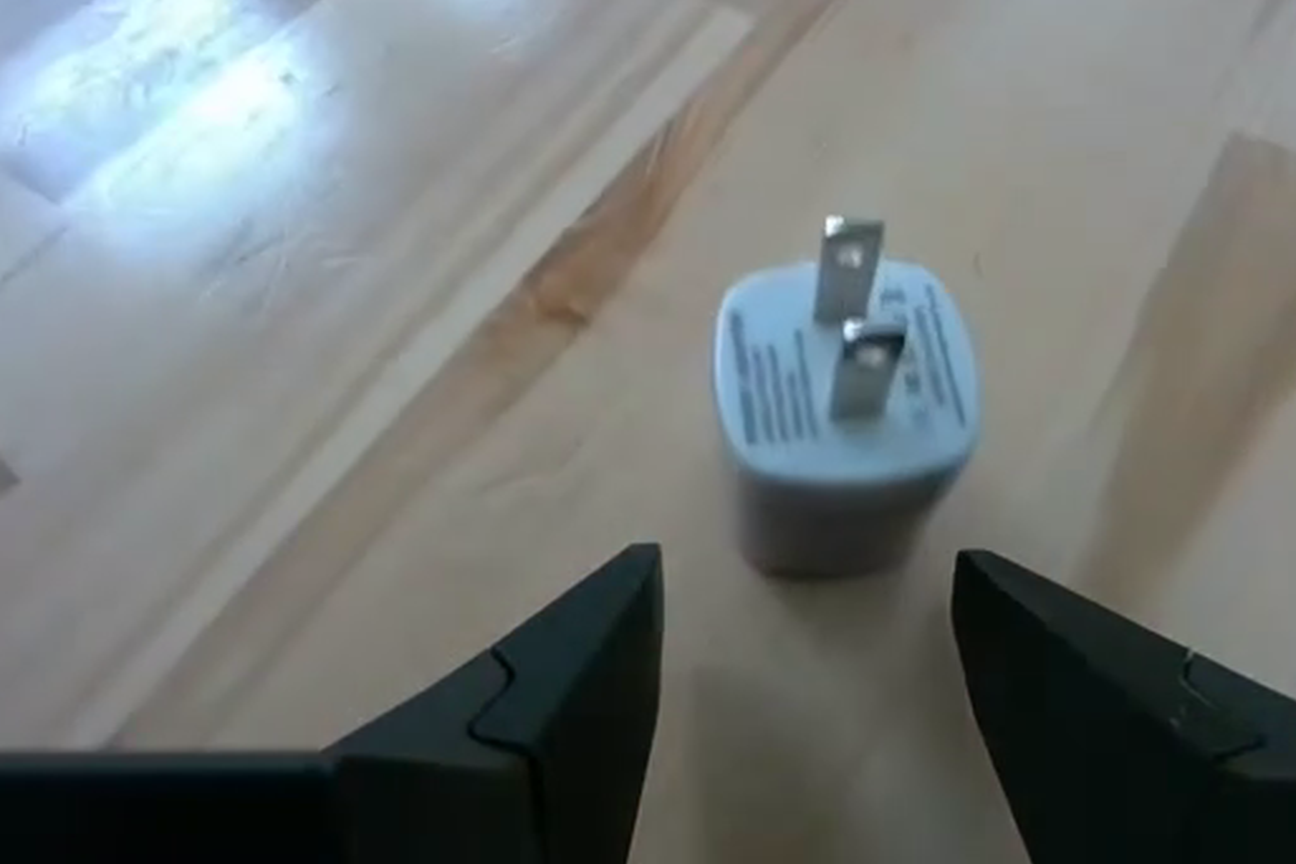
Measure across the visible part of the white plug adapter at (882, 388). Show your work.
Real span ≈ 2.9 cm
Opposite edges: (718, 418), (977, 372)
Span in pixels = √((977 - 718)² + (418 - 372)²) = 263 px
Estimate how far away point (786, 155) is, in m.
0.15
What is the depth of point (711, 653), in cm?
11.4
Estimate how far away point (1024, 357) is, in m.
0.14
